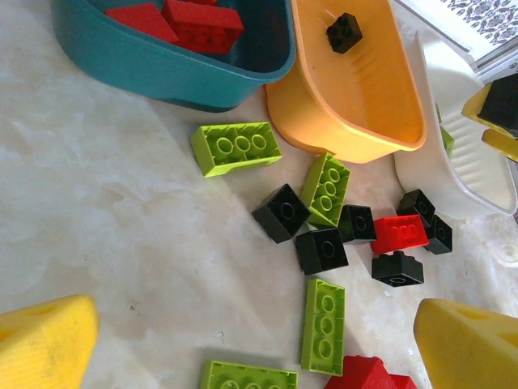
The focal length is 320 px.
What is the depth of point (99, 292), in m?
0.175
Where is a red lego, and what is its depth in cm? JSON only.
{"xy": [205, 28], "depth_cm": 24.4}
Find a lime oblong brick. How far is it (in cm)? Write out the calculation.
Pixel: (225, 149)
Opposite edges: (231, 124), (240, 169)
Span in the image = √((240 − 231)² + (169 − 124)²) = 46 px
Physical span ≈ 3.5 cm
Distance = focal length × physical span ÷ span in the image = 320 × 3.5 ÷ 46 = 24.3 cm
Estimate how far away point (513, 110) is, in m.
0.274
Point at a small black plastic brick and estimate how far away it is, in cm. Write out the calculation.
Pixel: (320, 251)
Opposite edges: (297, 256), (342, 245)
Span in the image = √((342 − 297)² + (256 − 245)²) = 46 px
Physical span ≈ 3.8 cm
Distance = focal length × physical span ÷ span in the image = 320 × 3.8 ÷ 46 = 26.4 cm
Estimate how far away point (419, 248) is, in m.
0.355
